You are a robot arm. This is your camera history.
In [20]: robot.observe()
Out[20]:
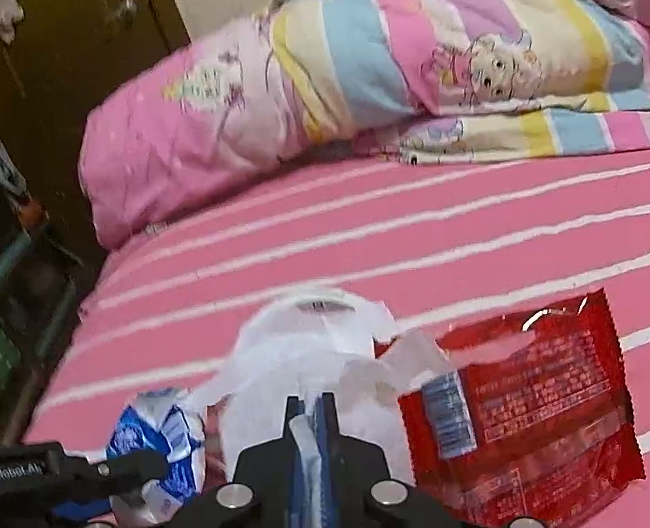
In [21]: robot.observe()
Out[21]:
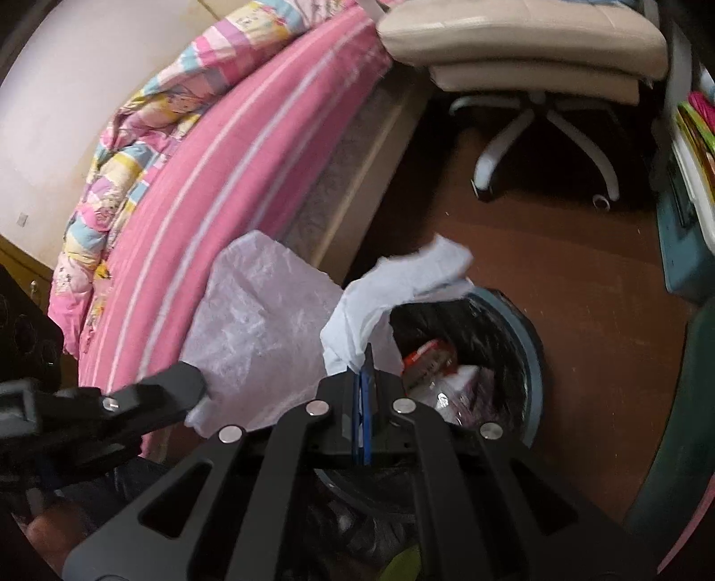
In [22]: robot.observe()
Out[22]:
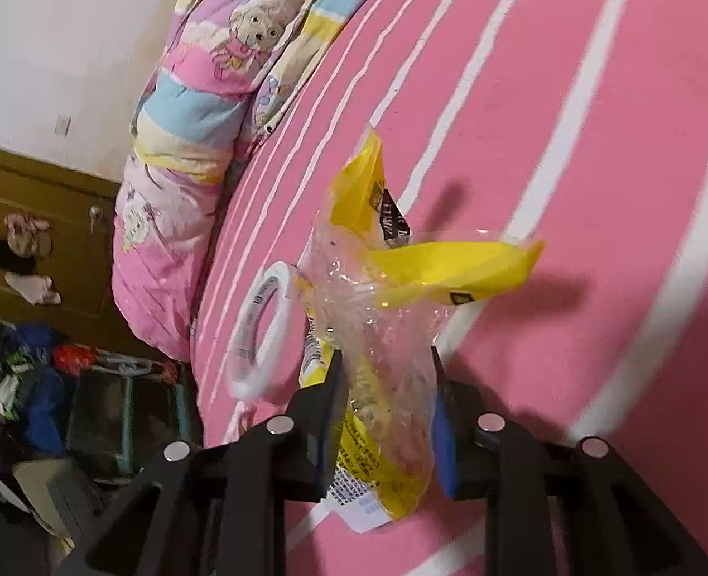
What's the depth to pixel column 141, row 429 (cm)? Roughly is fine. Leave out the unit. 124
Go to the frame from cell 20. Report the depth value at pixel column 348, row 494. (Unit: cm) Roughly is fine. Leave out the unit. 8
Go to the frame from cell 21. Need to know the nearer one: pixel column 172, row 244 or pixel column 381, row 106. pixel column 172, row 244
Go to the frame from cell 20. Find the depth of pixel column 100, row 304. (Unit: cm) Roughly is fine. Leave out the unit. 44
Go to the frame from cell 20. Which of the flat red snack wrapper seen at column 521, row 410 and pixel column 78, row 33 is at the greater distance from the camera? pixel column 78, row 33
